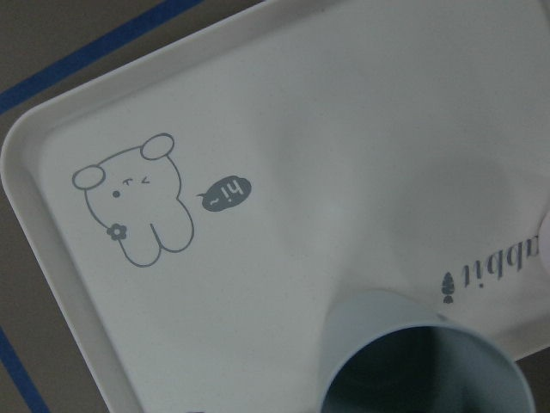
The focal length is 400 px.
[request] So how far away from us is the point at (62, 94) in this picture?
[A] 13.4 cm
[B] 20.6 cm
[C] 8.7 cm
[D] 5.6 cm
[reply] [B] 20.6 cm
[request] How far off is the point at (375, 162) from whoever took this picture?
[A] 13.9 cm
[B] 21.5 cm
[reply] [B] 21.5 cm
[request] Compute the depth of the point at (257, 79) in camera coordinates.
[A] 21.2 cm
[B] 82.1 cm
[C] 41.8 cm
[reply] [A] 21.2 cm
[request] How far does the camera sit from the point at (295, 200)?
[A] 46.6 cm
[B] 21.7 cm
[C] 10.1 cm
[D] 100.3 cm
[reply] [B] 21.7 cm
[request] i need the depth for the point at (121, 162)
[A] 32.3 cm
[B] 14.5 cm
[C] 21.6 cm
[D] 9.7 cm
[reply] [C] 21.6 cm
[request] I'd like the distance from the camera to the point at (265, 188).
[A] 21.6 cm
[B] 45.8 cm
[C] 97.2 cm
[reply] [A] 21.6 cm
